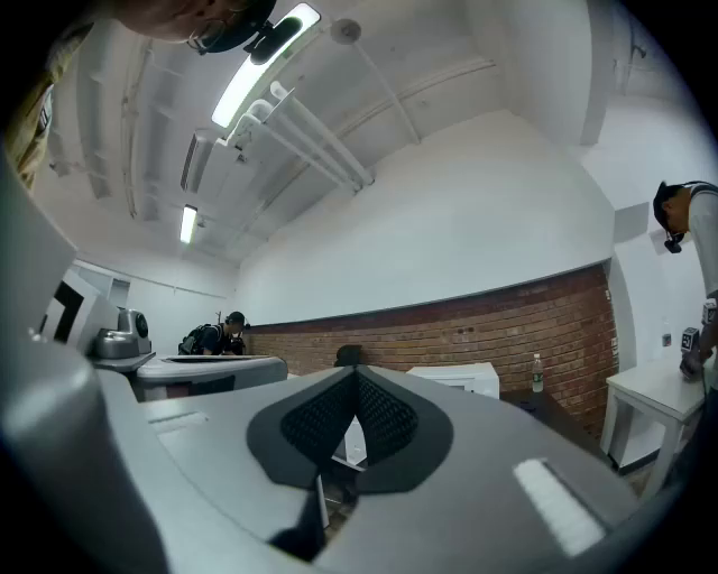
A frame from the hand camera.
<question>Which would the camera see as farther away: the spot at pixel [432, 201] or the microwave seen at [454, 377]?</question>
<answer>The spot at pixel [432, 201].</answer>
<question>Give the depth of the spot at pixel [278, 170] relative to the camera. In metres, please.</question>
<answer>1.886 metres.</answer>
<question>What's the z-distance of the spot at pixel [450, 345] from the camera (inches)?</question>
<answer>42.2 inches.</answer>
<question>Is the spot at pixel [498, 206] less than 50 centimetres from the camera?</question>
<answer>No.</answer>
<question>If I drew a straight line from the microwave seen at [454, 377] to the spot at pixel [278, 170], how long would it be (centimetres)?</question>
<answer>272.5 centimetres.</answer>
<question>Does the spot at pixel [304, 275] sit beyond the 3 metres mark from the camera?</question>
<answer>No.</answer>
